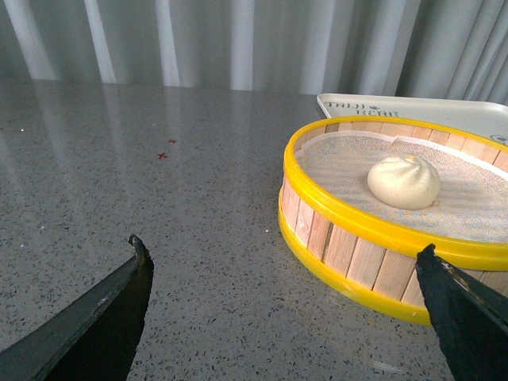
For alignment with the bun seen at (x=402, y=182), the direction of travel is right.
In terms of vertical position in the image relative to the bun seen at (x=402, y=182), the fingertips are further down.
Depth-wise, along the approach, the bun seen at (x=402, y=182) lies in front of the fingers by 15.4 cm.
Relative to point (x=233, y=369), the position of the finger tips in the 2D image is higher.
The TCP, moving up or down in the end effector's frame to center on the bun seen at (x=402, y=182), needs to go 5.2 cm down.
